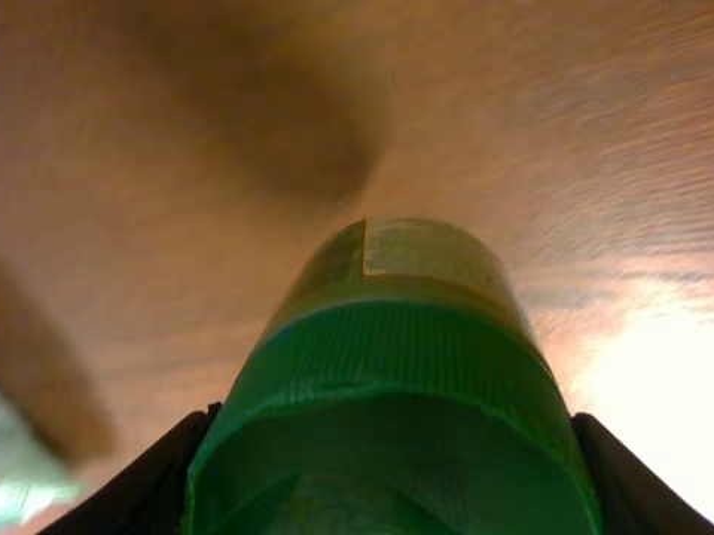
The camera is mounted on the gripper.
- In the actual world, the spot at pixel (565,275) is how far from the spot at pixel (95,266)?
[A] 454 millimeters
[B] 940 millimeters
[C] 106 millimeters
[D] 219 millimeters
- [D]
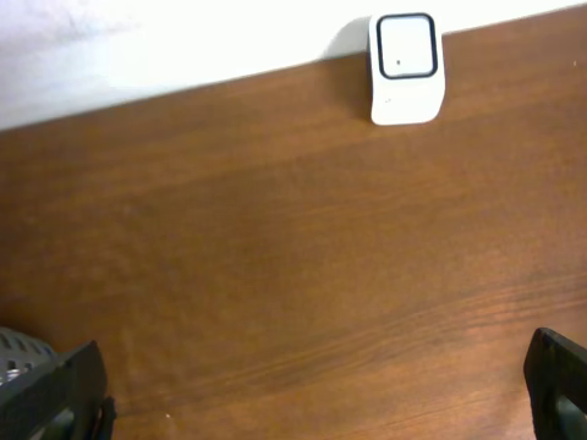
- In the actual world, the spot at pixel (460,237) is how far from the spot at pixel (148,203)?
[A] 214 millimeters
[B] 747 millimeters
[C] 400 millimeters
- [C]
